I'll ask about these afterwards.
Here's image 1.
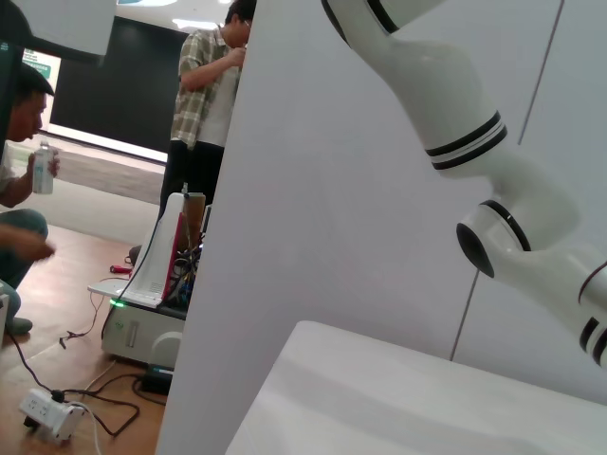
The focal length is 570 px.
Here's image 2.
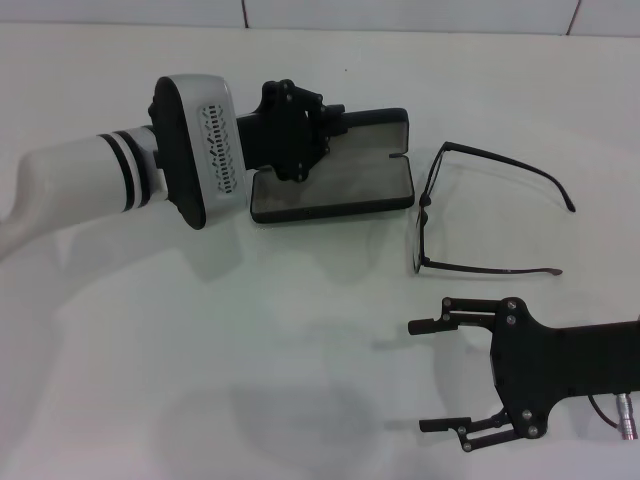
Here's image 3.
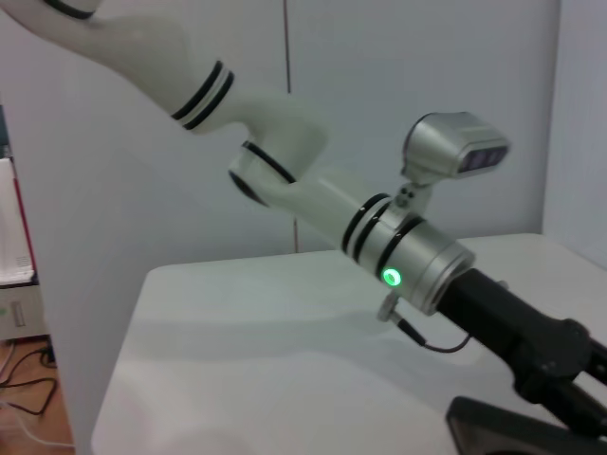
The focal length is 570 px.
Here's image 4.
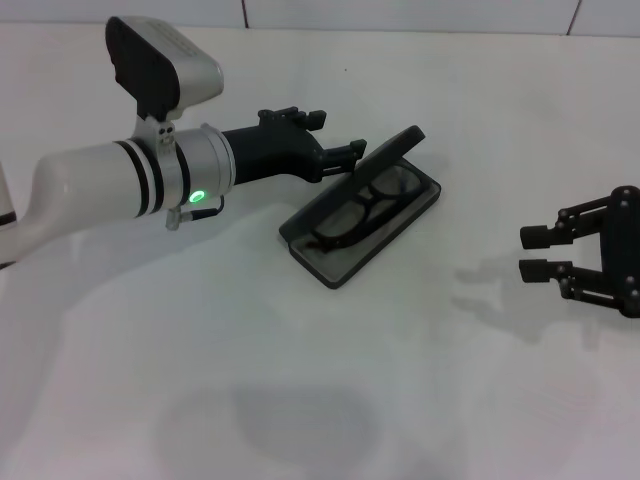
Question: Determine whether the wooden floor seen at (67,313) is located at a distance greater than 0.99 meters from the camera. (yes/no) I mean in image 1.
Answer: yes

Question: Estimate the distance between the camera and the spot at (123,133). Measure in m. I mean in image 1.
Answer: 4.64

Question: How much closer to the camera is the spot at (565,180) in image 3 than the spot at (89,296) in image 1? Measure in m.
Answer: 1.58

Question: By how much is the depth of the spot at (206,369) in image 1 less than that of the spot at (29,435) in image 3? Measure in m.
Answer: 0.63

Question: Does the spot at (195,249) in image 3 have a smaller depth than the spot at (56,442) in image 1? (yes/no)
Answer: yes

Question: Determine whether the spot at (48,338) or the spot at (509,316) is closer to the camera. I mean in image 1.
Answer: spot at (509,316)

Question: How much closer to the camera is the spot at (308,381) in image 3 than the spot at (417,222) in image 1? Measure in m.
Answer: 0.22

